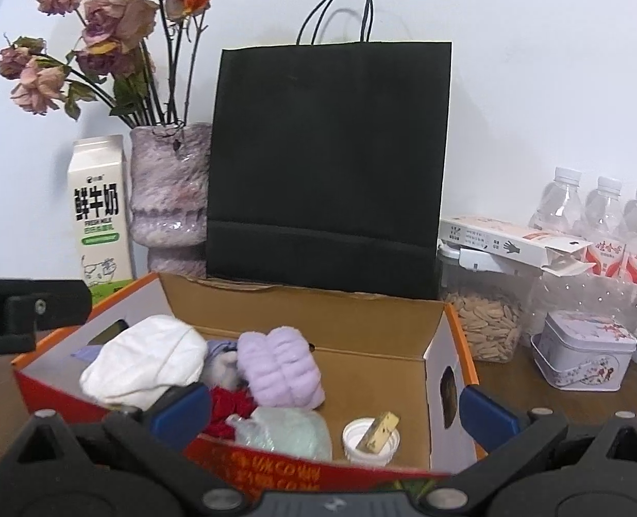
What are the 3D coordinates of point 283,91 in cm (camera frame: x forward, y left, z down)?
(37.0, 3.8, -17.3)

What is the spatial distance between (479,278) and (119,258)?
0.424 m

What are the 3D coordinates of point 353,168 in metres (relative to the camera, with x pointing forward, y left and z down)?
(0.364, -0.033, -0.087)

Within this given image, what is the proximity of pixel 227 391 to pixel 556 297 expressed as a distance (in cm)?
37.5

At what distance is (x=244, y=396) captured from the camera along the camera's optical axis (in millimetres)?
274

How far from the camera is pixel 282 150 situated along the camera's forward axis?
1.261 feet

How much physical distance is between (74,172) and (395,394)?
0.440m

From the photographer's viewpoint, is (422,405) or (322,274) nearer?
(422,405)

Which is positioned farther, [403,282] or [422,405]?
[403,282]

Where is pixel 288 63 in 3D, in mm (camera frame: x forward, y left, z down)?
(362, 33, -204)

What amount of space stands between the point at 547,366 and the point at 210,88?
0.557 m

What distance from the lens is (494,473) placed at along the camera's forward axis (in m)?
0.057

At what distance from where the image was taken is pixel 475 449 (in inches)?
6.51

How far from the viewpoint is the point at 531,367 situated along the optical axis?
0.369m

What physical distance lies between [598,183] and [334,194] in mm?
328

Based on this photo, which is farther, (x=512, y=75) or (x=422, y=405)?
(x=512, y=75)

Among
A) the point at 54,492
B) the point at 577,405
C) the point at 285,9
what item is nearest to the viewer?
the point at 54,492

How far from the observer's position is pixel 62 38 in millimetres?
543

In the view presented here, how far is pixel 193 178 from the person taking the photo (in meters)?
0.425

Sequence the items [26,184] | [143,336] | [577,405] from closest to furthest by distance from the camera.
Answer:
[143,336]
[577,405]
[26,184]

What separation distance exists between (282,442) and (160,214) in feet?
1.058

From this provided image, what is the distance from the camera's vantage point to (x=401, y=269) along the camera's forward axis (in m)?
0.370

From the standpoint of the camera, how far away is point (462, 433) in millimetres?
213
